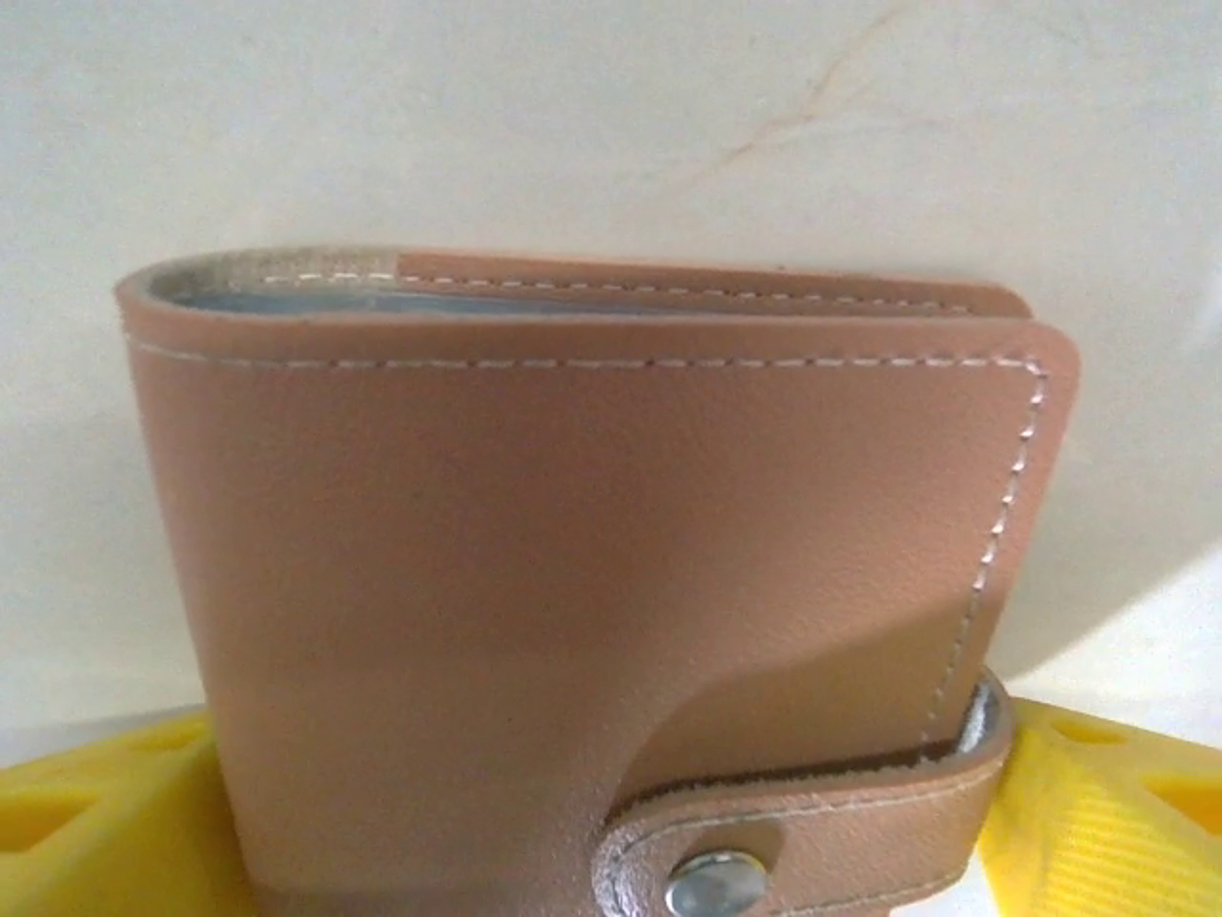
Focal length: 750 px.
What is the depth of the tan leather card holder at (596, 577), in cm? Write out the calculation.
Real size ≈ 6.9 cm
Edges: (181, 580), (1009, 588)
Apparent size = √((1009 − 181)² + (588 − 580)²) = 828 px
Distance from the camera = focal length × real size / apparent size = 750 × 6.9 / 828 = 6.2 cm
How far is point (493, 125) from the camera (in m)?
0.065
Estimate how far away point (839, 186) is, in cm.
6.8
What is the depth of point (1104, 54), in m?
0.064
